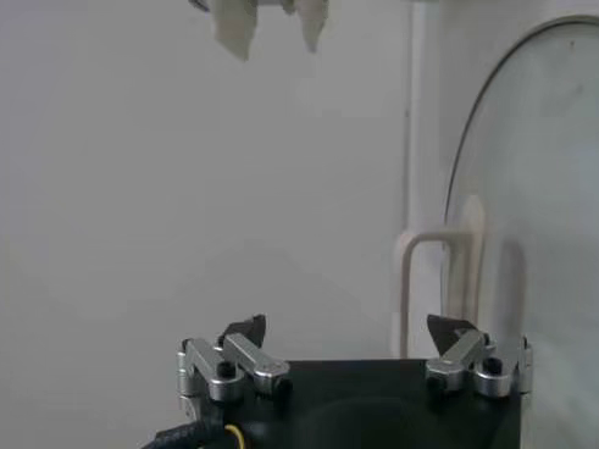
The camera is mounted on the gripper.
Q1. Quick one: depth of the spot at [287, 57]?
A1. 0.59 meters

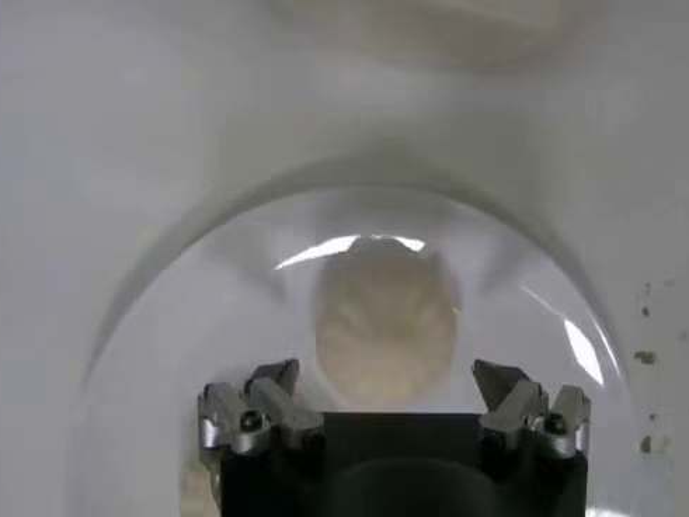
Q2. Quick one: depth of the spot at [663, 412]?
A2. 0.29 meters

